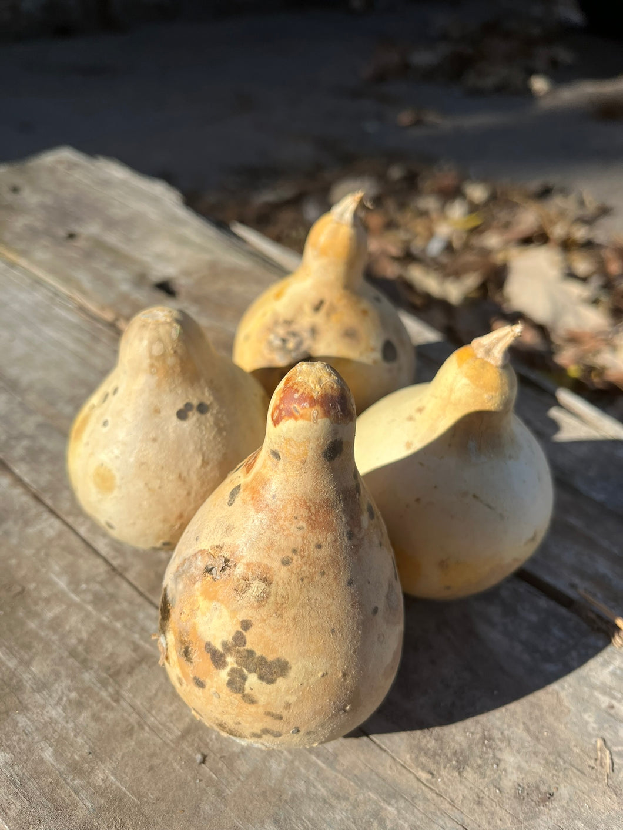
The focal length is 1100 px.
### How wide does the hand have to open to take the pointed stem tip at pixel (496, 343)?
1.2 cm

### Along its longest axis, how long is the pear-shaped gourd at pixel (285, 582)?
12.3 cm

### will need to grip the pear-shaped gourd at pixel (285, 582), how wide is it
7.4 cm

